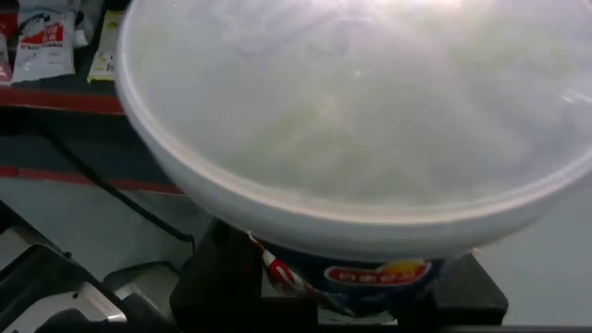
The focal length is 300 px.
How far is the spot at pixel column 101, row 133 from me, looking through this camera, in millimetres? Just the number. 1054
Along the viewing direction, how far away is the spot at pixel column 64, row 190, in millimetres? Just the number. 1100
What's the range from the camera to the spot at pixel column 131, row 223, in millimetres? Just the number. 1049
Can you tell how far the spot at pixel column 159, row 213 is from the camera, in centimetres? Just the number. 104.1
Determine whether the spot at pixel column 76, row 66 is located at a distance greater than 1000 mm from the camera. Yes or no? no
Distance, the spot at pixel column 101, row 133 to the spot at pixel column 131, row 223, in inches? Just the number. 13.0
